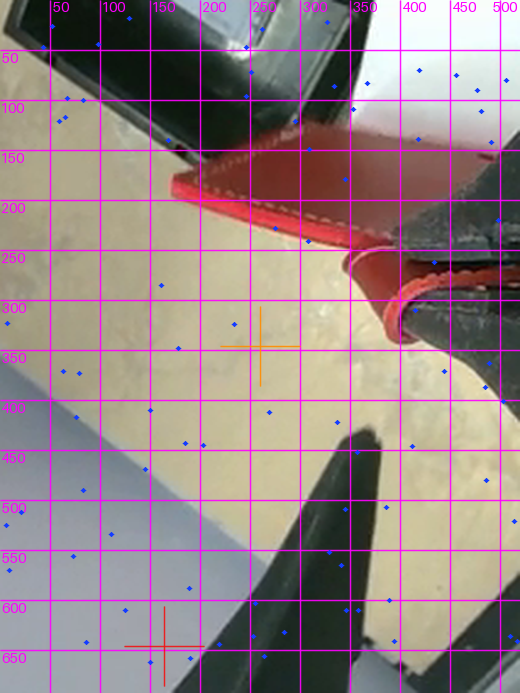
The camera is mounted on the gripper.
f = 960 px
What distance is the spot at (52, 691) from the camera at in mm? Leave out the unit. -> 607
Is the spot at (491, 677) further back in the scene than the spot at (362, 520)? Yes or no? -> yes
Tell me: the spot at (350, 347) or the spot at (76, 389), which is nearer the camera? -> spot at (350, 347)
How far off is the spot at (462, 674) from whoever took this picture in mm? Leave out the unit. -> 677
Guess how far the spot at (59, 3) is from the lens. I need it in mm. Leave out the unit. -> 534
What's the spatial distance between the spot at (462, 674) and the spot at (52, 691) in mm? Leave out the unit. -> 276
